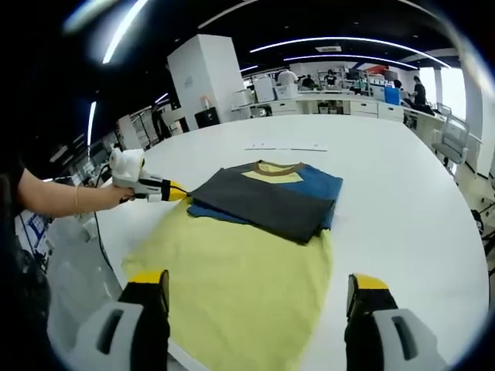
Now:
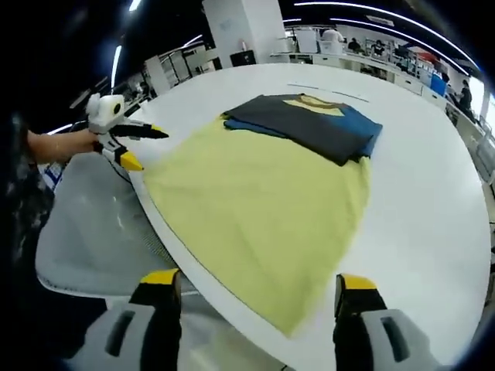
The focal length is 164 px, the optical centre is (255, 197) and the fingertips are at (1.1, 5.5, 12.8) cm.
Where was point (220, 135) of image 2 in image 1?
[184, 224]
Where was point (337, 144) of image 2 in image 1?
[298, 220]
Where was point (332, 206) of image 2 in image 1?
[295, 292]
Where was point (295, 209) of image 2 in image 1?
[261, 301]
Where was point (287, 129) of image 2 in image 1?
[247, 213]
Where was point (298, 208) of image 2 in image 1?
[264, 300]
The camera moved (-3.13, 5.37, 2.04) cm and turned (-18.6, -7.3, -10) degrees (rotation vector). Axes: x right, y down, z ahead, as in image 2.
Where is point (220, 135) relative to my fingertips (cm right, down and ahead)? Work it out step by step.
Same point in image 1: (184, 224)
Lens distortion: too large to triangulate
Estimated depth ≈ 30.9 cm
Right of the camera ≈ -7.2 cm
Down from the camera ≈ -12.6 cm
Offset = (right, down, depth) - fingertips = (-7.2, -12.6, 30.9) - (1.1, 5.5, 12.8) = (-8.3, -18.1, 18.1) cm
Is that point where the fingertips would close? no
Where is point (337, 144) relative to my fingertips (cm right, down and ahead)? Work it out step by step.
Same point in image 1: (298, 220)
Lens distortion: too large to triangulate
Estimated depth ≈ 22.2 cm
Right of the camera ≈ 12.8 cm
Down from the camera ≈ -8.4 cm
Offset = (right, down, depth) - fingertips = (12.8, -8.4, 22.2) - (1.1, 5.5, 12.8) = (11.7, -13.9, 9.4) cm
Is that point where the fingertips would close? no
